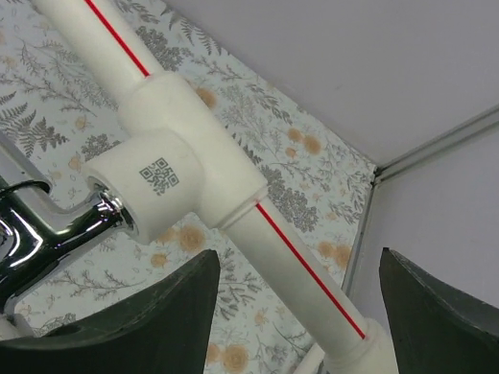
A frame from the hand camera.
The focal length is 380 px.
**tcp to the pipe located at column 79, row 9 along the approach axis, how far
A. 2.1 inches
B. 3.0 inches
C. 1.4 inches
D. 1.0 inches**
B.

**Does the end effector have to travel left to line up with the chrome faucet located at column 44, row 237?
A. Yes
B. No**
A.

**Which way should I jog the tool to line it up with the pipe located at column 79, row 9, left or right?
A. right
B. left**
B.

